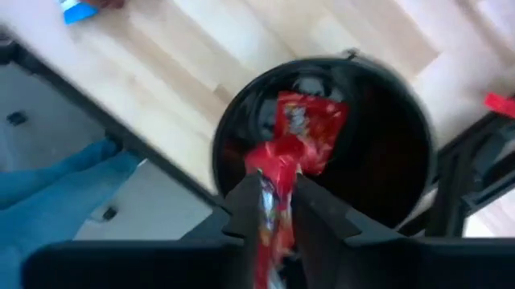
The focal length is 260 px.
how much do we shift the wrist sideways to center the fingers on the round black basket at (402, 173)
right by 9.5 centimeters
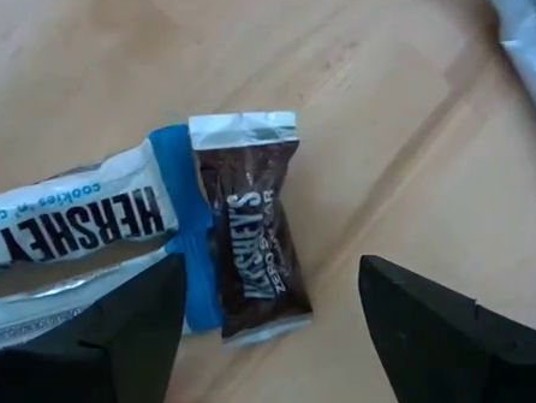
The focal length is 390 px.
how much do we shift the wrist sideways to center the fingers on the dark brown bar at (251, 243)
left by 0.6 centimeters
